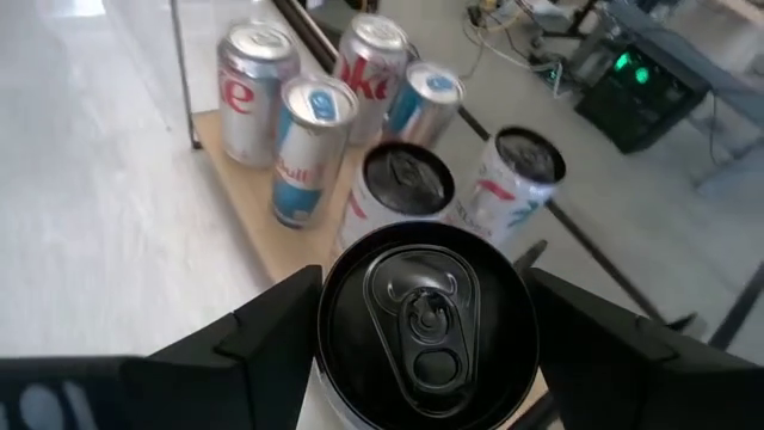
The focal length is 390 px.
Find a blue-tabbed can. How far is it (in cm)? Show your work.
Location: (319, 106)
Opposite edges: (276, 148), (342, 155)
Span in pixels = √((342 - 276)² + (155 - 148)²) = 66 px
Physical span ≈ 4.7 cm
Depth = focal length · physical span / span in pixels = 390 · 4.7 / 66 = 27.8 cm
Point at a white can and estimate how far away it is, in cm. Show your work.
Location: (516, 179)
Opposite edges: (478, 170), (541, 206)
Span in pixels = √((541 - 478)² + (206 - 170)²) = 73 px
Physical span ≈ 4.9 cm
Depth = focal length · physical span / span in pixels = 390 · 4.9 / 73 = 26.2 cm
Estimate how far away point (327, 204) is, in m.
0.35
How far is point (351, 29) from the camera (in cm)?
35.8
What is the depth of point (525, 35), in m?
2.65
